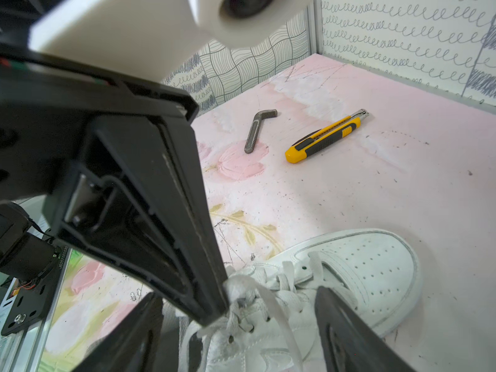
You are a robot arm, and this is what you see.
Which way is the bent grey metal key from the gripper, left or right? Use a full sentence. Aligning the TCP with the bent grey metal key requires a shift to the right.
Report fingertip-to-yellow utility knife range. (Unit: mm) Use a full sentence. The separation between the fingertips and the yellow utility knife measures 314 mm.
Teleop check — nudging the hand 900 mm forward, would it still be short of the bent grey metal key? no
